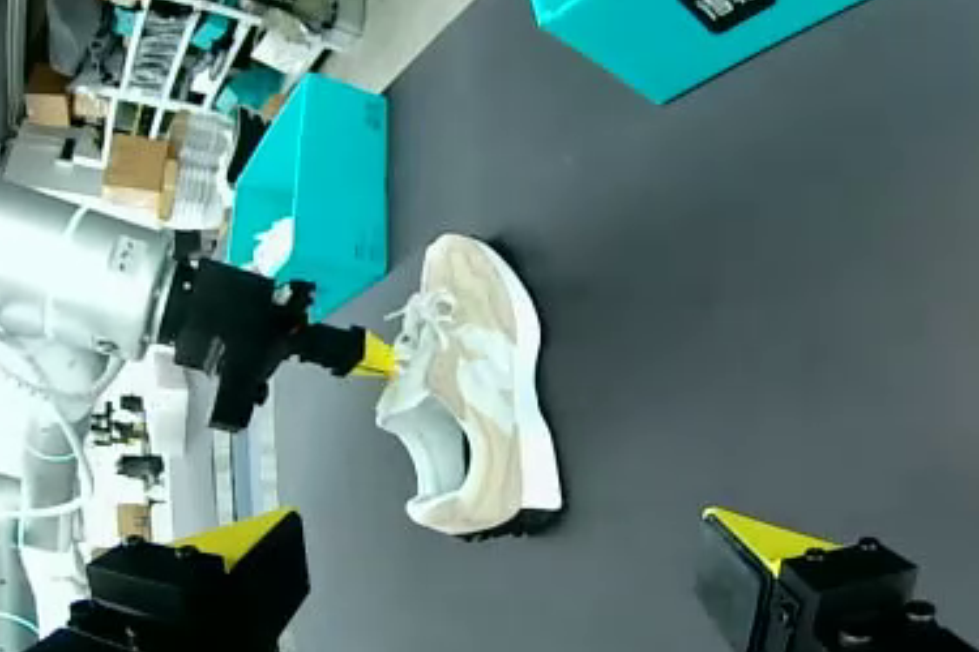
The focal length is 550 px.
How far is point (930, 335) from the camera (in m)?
0.249
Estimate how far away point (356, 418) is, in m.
0.744
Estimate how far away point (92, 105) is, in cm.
343.3
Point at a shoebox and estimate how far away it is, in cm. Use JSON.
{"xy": [306, 222], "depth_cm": 64.7}
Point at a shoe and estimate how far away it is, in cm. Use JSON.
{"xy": [458, 405], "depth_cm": 42.6}
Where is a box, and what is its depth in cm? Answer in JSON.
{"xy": [134, 183], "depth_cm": 237.1}
